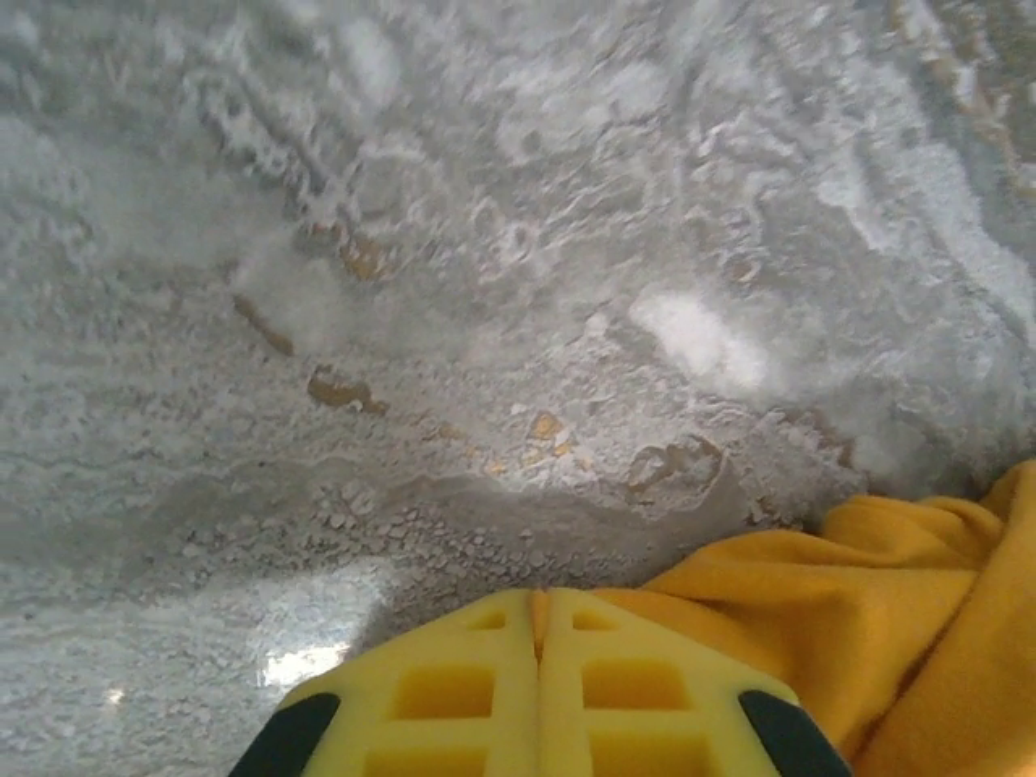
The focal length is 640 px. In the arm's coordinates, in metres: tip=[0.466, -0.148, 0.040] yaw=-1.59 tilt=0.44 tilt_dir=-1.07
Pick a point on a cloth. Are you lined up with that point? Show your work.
Cloth: at (894, 619)
Where the gripper would land: (493, 568)
Error right in the image ≈ 0.062 m
Error up in the image ≈ -0.009 m
Image right, in the arm's axes = (cos(yaw), sin(yaw)) = (cos(-1.59), sin(-1.59)) = (-0.019, -1.000)
Image up, in the arm's axes = (-sin(yaw), cos(yaw)) = (1.000, -0.019)
Move = error right · image right + error up · image up = 0.062 · (-0.019, -1.000) + (-0.009) · (1.000, -0.019) = (-0.010, -0.062) m
Goal = tip + move = (0.466, -0.148) + (-0.010, -0.062) = (0.456, -0.210) m
Length of the move = √((-0.010)² + (-0.062)²) = 0.063 m
Lined up (within 0.02 m)? 0.063 ≥ 0.02, so no
